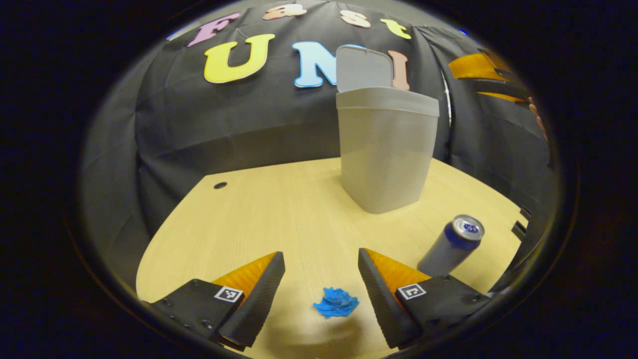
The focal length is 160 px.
Which is more close to camera, the crumpled paper at (336, 302) or the bench at (249, 210)?

crumpled paper

Quick one: depth of pixel (384, 181)? Report lengths in centimeters.

31.8

Could you estimate how far pixel (259, 82) is from the camera? Report lengths in centimeters.

55.6

How much distance separates the camera from pixel (262, 149)? Report lengths in centimeters.

72.6

Find the depth of pixel (276, 234). Report lengths in centimeters.

32.4

ok so pixel (339, 286) and pixel (285, 232), which one is further away from the camera in this shot

pixel (285, 232)

So how far away from us is pixel (294, 304) in this picture? Report lengths in centimeters.

17.1

